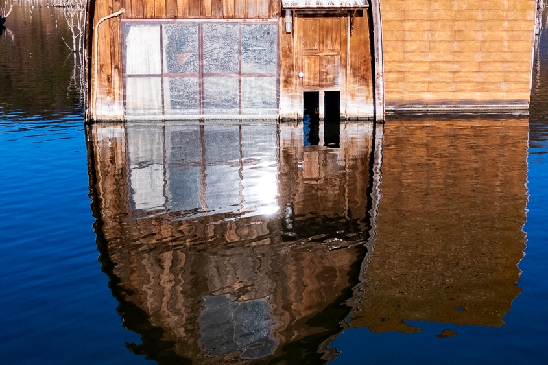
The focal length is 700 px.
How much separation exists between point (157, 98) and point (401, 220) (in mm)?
9721

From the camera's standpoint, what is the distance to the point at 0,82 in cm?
2912

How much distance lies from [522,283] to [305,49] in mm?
11025

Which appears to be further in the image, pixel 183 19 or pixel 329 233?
pixel 183 19

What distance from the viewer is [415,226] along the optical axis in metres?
13.0

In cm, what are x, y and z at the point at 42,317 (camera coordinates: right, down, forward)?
(-315, 182, 975)

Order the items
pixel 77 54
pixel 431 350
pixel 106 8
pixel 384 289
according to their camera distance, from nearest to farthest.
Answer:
pixel 431 350
pixel 384 289
pixel 106 8
pixel 77 54

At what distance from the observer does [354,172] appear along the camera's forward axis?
1625 centimetres

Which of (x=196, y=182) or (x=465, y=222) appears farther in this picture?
(x=196, y=182)

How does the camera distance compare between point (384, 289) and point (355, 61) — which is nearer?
point (384, 289)

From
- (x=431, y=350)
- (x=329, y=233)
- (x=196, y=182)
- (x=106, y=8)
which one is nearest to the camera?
(x=431, y=350)

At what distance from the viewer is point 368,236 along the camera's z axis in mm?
12519

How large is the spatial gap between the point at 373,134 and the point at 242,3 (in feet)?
17.2

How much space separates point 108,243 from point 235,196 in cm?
323

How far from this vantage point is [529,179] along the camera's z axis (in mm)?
15881

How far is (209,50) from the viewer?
1995 centimetres

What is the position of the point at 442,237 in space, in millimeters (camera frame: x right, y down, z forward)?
(2950, 937, 12468)

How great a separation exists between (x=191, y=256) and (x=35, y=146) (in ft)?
29.6

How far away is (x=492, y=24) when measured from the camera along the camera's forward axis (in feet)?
68.1

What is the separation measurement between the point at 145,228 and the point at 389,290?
4.87 metres

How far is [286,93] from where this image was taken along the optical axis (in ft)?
67.2

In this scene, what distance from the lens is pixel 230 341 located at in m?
9.13

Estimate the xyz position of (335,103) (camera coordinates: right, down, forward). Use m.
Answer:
(1.97, -2.55, 22.26)
